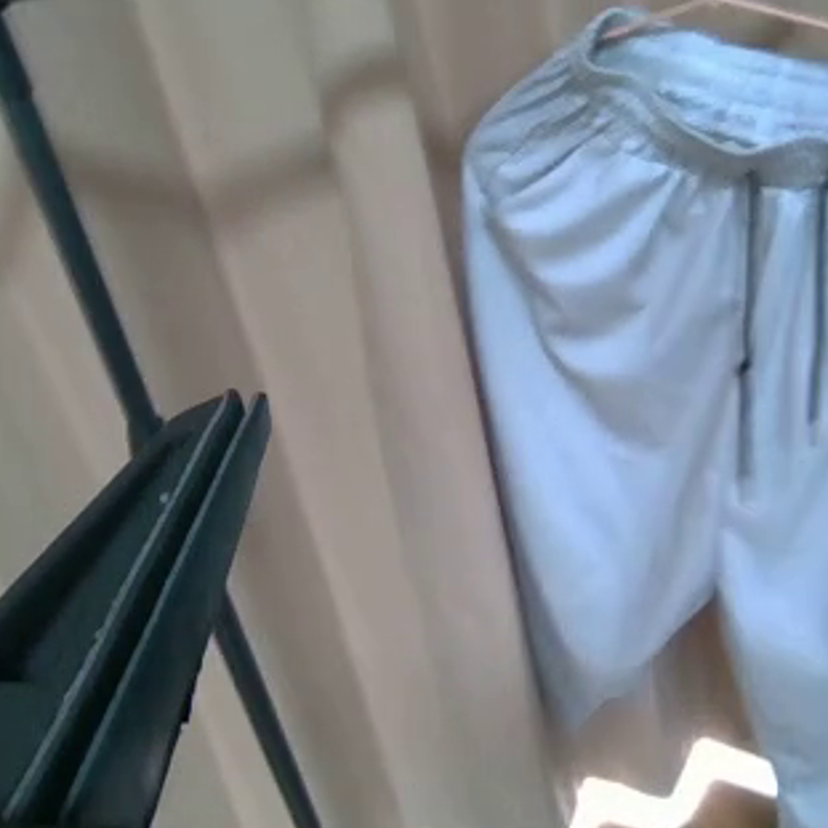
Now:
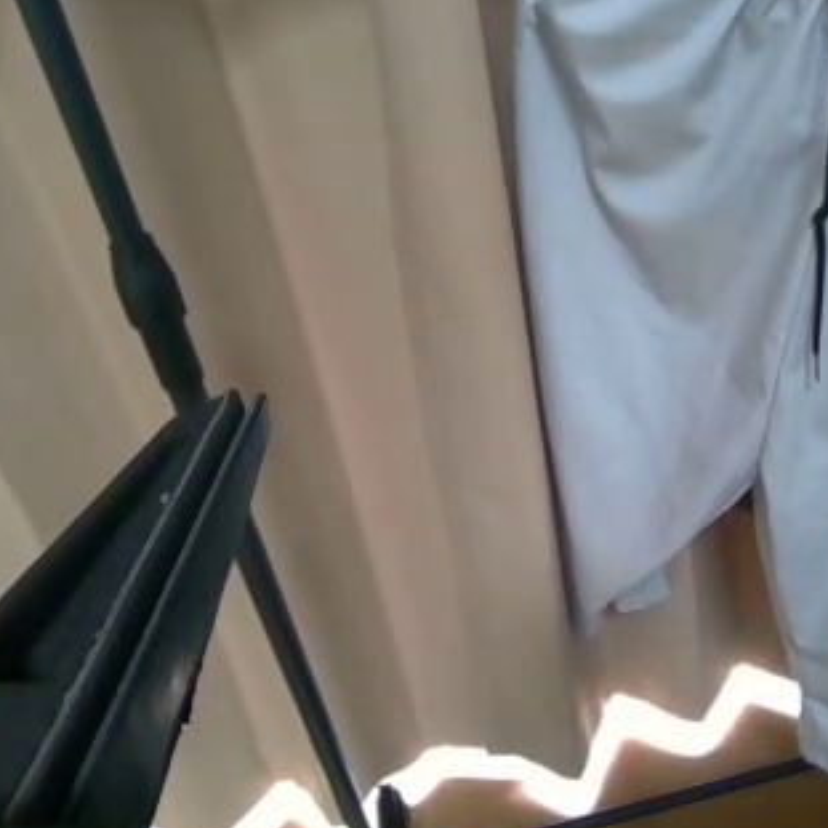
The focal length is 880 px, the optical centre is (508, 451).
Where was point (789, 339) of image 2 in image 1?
[729, 469]
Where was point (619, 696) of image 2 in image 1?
[591, 780]
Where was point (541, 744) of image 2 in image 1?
out of view
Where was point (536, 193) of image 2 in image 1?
[500, 343]
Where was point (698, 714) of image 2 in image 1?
[666, 792]
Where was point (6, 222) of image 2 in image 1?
[21, 386]
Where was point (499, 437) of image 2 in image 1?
[474, 553]
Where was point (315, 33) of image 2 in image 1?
[300, 215]
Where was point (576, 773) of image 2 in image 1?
out of view
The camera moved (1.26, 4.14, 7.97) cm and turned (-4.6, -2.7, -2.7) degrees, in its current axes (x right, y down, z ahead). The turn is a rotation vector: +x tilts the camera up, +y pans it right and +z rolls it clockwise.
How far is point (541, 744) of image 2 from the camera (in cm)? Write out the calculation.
Same point in image 1: out of view, so can't triangulate
Depth: about 105.9 cm
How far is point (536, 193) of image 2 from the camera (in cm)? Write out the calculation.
Same point in image 1: (500, 343)
Lens distortion: small
Without the rotation = (500, 343) rotated by (4.6, 2.7, 2.7) degrees = (549, 271)
Disparity in y = 271 - 193 = 78 px
Pixels from centre = 271 - 451 = -180 px
Depth = (focal length * move down - pixels from centre * move ahead) / disparity = (880 * 4.14 - (-180) * 7.97) / 78 = (3643.2 - (-1434.6)) / 78 = 5077.8 / 78 = 65.1 cm
